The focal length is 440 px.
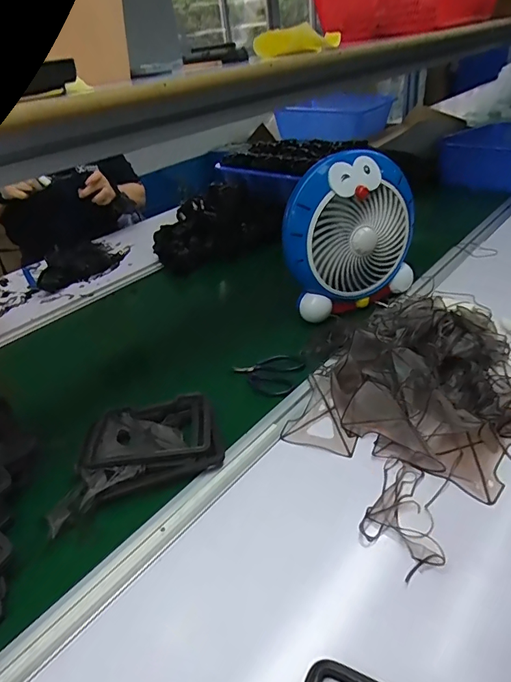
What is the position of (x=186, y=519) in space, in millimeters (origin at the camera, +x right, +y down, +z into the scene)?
(-72, 187, 462)

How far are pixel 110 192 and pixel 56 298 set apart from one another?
1.111 feet

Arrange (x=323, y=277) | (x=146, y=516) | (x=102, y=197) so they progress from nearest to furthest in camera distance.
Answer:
(x=146, y=516) → (x=323, y=277) → (x=102, y=197)

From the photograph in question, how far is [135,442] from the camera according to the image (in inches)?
21.17

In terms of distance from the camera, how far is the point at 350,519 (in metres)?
0.461

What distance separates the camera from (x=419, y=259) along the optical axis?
1.142 meters

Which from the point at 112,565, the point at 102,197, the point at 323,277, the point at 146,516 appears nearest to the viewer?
the point at 112,565

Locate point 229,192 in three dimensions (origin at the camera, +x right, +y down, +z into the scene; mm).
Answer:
(-64, -360, 1068)

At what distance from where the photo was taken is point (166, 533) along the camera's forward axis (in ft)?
1.460

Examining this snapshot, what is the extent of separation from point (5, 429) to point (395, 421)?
477mm

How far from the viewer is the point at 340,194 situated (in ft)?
2.099

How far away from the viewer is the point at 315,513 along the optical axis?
47.1 centimetres

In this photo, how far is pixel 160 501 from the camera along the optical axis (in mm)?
486

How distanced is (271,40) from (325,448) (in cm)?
61.4

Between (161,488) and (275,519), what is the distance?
0.432 ft

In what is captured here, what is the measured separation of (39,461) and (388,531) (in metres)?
0.415

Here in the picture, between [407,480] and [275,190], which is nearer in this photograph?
[407,480]

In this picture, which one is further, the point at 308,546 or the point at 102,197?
the point at 102,197

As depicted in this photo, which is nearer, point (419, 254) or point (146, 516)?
point (146, 516)

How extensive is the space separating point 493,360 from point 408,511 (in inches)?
9.97

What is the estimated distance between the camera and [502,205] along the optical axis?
1.090 m

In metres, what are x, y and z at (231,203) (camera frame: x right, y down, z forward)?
(-0.059, -0.332, 1.065)

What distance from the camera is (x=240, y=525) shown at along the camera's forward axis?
1.521 ft
